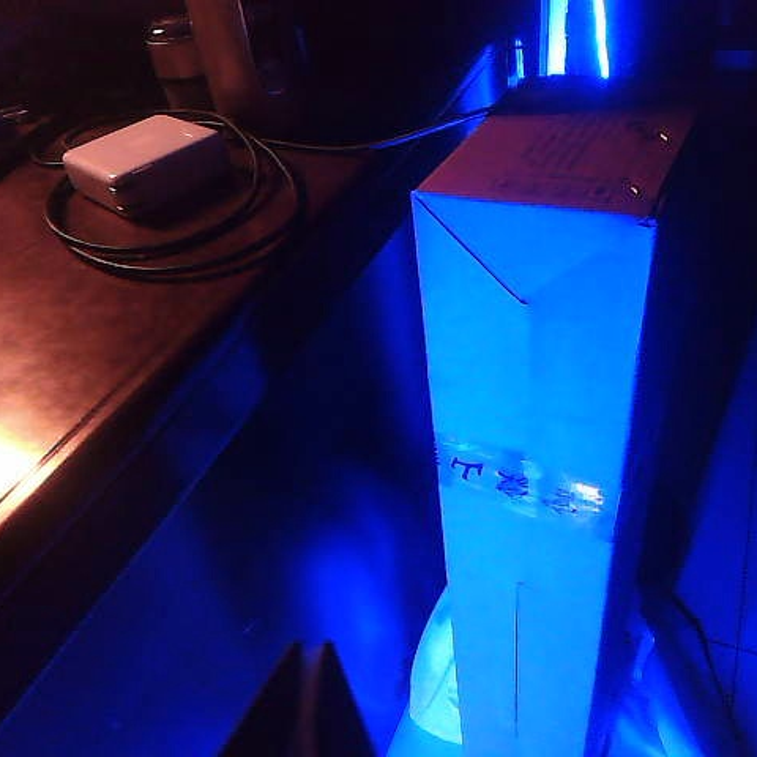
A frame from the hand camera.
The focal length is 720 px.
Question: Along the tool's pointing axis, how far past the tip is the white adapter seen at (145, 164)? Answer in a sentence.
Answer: To be level with the white adapter seen at (145, 164), the gripper must still advance 36.4 centimetres.

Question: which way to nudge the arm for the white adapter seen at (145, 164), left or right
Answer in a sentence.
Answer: From the hand's current position, the white adapter seen at (145, 164) is to the left.

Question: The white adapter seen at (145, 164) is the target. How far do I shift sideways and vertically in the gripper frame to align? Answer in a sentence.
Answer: To line the gripper up with the white adapter seen at (145, 164) in its own frame, it should move 13.6 centimetres left and 3.4 centimetres down.

